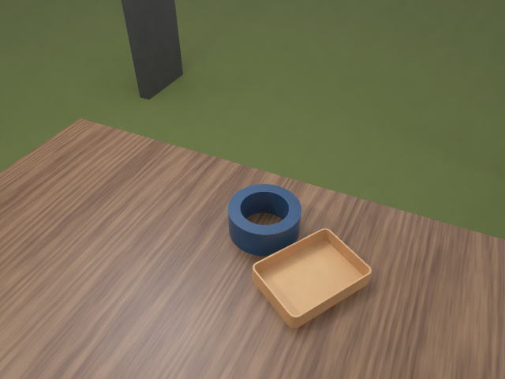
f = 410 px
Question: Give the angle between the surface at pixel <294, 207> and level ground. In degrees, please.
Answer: About 0 deg

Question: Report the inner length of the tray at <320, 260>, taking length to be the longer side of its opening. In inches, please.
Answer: About 5.4in

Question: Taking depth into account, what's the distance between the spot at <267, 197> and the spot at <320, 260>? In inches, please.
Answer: About 5.3in

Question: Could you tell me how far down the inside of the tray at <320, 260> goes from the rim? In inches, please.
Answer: About 0.9in

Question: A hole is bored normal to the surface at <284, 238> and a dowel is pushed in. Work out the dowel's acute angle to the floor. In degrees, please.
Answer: About 0 deg

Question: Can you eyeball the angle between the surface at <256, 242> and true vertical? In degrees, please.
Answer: About 0 deg

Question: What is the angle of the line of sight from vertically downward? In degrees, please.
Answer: About 49 deg

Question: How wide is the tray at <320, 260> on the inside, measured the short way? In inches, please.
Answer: About 3.8in

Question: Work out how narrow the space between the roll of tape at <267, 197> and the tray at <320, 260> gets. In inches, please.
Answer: About 0.4in

